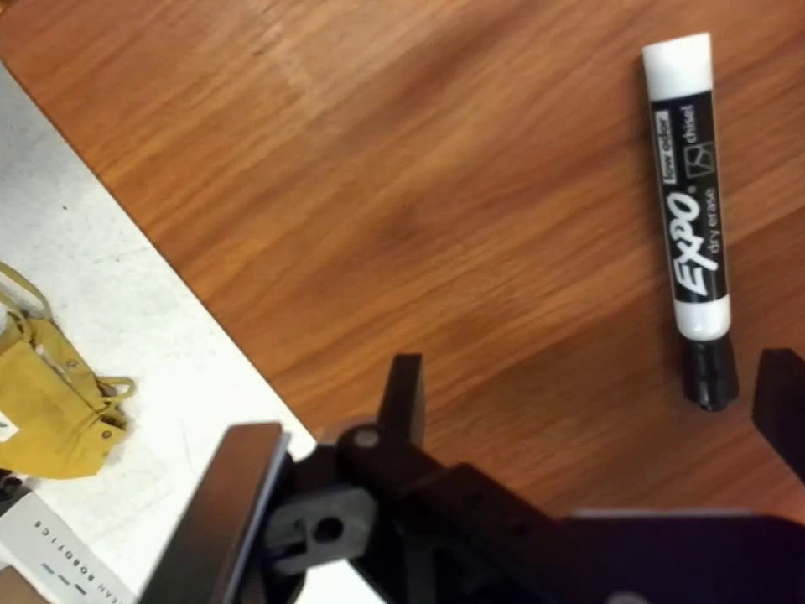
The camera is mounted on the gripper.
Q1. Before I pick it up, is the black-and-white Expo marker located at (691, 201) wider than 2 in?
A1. Nope

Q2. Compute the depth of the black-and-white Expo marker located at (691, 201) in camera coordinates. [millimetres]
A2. 189 mm

